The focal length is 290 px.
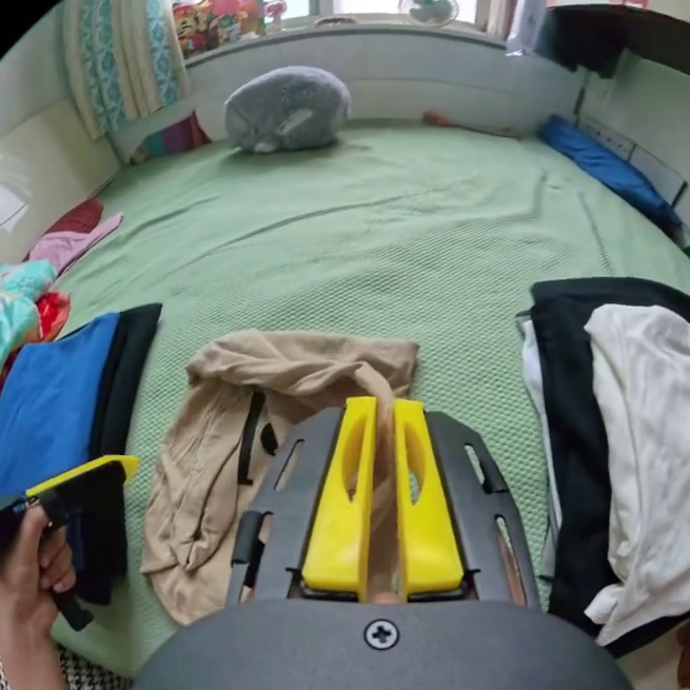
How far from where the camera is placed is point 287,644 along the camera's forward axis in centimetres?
3.5

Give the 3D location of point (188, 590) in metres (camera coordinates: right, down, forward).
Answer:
(-0.176, 0.234, 0.210)

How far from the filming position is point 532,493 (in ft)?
0.761

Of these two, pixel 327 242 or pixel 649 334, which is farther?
pixel 327 242

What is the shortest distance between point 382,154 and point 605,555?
107.0 cm

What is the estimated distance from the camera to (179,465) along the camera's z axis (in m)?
0.292

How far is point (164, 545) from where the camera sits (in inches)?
9.42

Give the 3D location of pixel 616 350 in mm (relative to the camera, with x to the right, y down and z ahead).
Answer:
(253, -10, 203)

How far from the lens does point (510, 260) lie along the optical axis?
0.452m

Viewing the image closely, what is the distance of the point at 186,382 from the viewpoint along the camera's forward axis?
0.371 metres

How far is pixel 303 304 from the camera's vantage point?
0.424 meters

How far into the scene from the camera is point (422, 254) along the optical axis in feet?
1.543

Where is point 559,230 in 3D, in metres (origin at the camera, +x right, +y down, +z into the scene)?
(0.454, -0.282, 0.525)

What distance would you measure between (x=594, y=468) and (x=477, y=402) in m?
0.145

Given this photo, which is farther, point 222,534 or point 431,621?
point 222,534

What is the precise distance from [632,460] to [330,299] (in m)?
0.402

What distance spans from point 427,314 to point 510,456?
219 mm

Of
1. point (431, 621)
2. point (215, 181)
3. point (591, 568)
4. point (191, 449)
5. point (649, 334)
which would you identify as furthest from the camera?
point (215, 181)

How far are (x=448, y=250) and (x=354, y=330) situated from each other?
9.09 inches

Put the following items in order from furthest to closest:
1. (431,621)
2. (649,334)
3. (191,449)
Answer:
1. (191,449)
2. (649,334)
3. (431,621)

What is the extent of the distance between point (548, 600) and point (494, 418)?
20.0 cm

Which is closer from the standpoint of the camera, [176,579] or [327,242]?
[176,579]

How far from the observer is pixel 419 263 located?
45.8 cm
